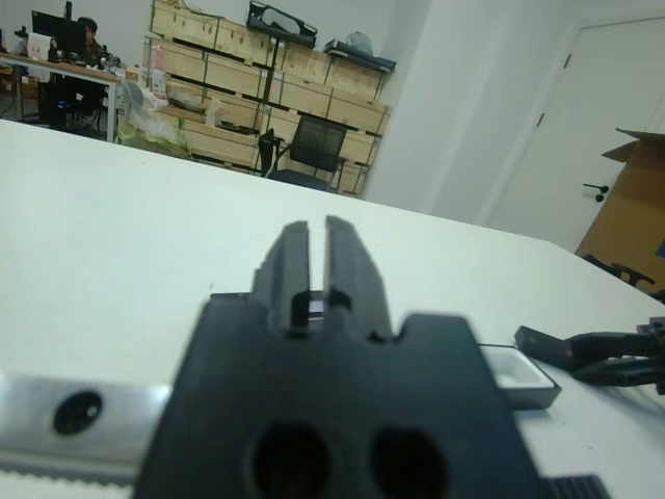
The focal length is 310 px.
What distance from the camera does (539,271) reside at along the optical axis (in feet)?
1.87

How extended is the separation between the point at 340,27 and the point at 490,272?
10.611 feet

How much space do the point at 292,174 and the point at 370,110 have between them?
103.8 cm

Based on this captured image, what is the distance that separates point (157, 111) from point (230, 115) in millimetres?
709

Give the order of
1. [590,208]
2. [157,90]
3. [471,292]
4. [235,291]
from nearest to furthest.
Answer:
[235,291], [471,292], [590,208], [157,90]

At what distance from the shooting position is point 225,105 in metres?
2.83

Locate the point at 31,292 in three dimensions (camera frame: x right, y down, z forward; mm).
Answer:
(-201, 29, 212)

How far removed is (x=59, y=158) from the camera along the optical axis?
462mm

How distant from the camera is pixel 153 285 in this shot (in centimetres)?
25.4

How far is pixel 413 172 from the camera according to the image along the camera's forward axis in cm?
291.9

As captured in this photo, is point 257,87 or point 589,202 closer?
point 589,202

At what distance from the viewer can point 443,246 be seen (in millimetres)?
555

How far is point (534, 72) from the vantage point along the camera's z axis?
258.7 cm

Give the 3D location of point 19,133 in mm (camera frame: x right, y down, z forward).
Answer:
(-522, -206, 520)

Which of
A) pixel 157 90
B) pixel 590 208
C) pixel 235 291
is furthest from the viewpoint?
pixel 157 90

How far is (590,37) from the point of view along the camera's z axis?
7.386 feet

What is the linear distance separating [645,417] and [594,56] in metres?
3.10

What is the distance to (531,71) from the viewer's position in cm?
258.7

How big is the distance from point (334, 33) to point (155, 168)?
10.164 ft

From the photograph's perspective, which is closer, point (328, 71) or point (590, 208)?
point (590, 208)

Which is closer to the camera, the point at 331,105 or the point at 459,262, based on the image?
the point at 459,262

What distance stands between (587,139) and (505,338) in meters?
2.67

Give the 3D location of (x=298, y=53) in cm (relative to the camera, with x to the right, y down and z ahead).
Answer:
(-16.9, -179.8, 277.6)
